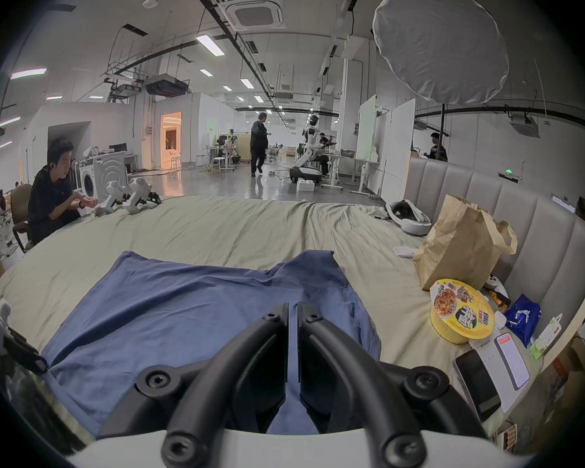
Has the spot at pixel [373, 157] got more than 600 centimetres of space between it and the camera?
no
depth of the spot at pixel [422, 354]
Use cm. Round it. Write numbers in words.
twenty-four centimetres
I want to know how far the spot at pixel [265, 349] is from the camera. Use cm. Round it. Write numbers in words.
seven centimetres
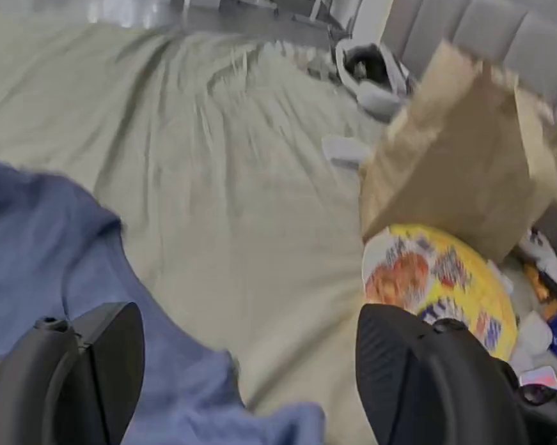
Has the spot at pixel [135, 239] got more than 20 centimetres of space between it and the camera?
yes
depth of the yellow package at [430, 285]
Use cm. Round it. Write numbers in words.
thirty-five centimetres
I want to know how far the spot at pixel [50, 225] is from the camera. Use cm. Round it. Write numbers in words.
thirty-one centimetres
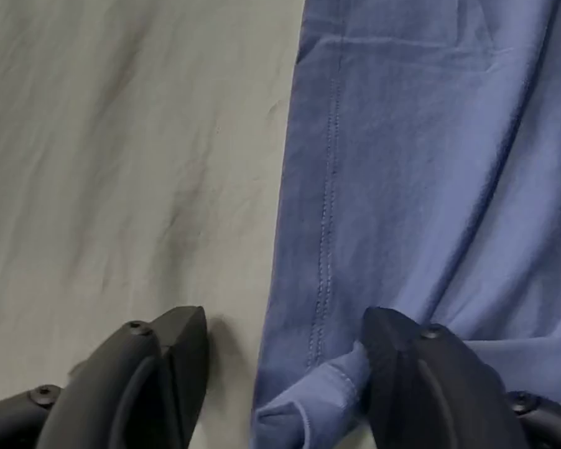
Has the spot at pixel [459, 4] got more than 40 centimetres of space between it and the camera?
no
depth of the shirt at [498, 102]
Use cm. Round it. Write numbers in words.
sixteen centimetres
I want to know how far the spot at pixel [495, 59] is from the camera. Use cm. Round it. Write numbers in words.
seventeen centimetres
